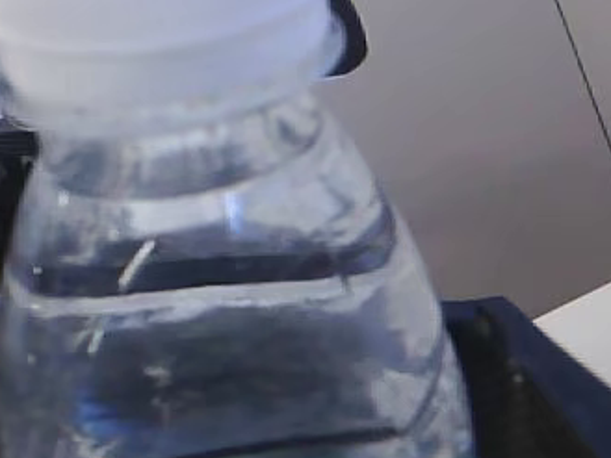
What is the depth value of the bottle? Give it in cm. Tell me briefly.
Relative to the camera, the bottle sits at a depth of 9.6cm.

